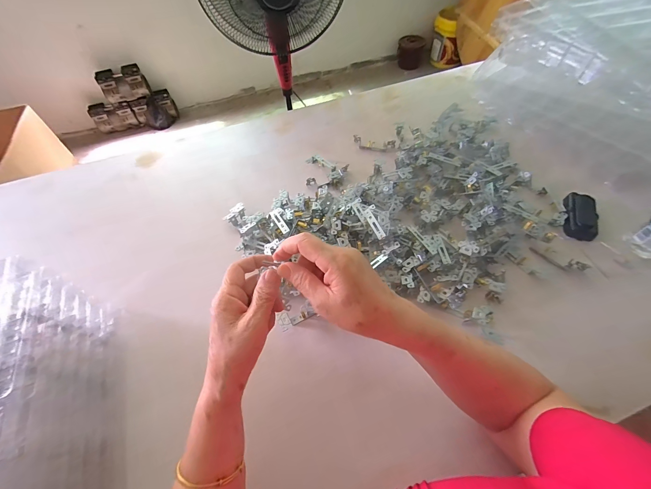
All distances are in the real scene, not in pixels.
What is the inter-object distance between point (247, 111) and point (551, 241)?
98.27 inches

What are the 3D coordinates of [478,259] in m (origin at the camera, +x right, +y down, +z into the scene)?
(0.281, 0.027, 0.521)

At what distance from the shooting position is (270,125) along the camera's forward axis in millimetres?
800

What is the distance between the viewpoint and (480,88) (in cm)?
75.4

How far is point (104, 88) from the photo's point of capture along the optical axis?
2.024 meters

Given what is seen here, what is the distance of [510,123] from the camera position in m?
0.764

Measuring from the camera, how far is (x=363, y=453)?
39.7 centimetres

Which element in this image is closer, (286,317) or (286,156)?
(286,317)

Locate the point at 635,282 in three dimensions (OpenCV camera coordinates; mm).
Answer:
(534, 65, 490)

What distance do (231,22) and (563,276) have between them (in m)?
1.123

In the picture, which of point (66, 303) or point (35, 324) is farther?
point (66, 303)

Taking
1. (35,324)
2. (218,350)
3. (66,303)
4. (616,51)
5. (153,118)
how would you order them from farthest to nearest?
(153,118) → (616,51) → (66,303) → (35,324) → (218,350)

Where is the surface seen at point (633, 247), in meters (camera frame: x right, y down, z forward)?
(0.568, 0.006, 0.524)

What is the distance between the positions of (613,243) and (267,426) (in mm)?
719

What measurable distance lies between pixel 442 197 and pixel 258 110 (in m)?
2.206

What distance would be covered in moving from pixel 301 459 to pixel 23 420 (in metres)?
0.316

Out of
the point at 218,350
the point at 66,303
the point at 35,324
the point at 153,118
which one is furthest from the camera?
the point at 153,118

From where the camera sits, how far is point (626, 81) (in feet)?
1.652

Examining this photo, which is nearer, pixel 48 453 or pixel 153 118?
pixel 48 453

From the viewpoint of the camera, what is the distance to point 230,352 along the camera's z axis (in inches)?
11.09

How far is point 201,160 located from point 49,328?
477 mm

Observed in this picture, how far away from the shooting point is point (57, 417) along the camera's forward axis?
1.074 ft

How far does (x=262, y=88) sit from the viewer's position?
8.168 feet
